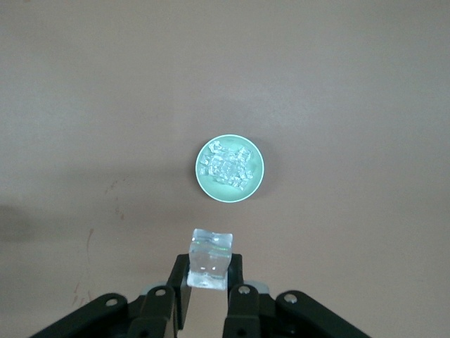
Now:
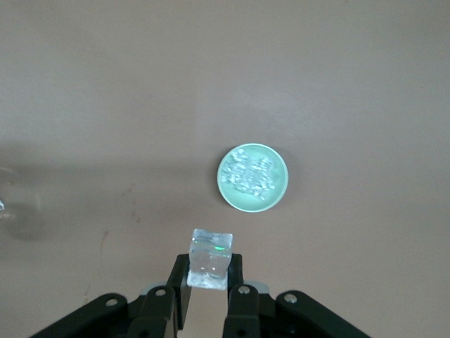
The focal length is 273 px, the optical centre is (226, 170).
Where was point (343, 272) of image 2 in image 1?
[326, 258]
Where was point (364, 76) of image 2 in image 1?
[336, 63]
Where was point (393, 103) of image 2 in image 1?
[366, 89]
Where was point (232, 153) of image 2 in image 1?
[209, 146]
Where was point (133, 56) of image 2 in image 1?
[108, 55]
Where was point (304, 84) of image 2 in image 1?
[277, 74]
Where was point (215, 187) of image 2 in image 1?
[194, 180]
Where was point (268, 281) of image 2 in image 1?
[253, 270]
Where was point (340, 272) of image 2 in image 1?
[324, 258]
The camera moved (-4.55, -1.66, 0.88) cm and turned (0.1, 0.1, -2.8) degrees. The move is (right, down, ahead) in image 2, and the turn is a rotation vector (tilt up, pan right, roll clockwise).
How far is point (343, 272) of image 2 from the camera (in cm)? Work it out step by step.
Match in image 1: (326, 258)
Lens distortion: small
Without the rotation = (326, 258) rotated by (-0.1, -0.1, 2.8) degrees = (321, 263)
Shift in x = 321 − 343 = -22 px
Pixels from centre = 321 − 226 = 95 px
Depth = (focal length × move right − pixels from centre × move ahead) / shift = (273 × (-4.55) − 95 × 0.88) / (-22) = (-1242.15 − 83.6) / (-22) = -1325.75 / (-22) = 60.3 cm
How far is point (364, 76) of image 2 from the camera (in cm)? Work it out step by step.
Match in image 1: (336, 63)
Lens distortion: small
Without the rotation = (336, 63) rotated by (-0.1, -0.1, 2.8) degrees = (340, 69)
Shift in x = 340 − 364 = -24 px
Pixels from centre = 340 − 226 = 114 px
Depth = (focal length × move right − pixels from centre × move ahead) / shift = (273 × (-4.55) − 114 × 0.88) / (-24) = (-1242.15 − 100.32) / (-24) = -1342.47 / (-24) = 55.9 cm
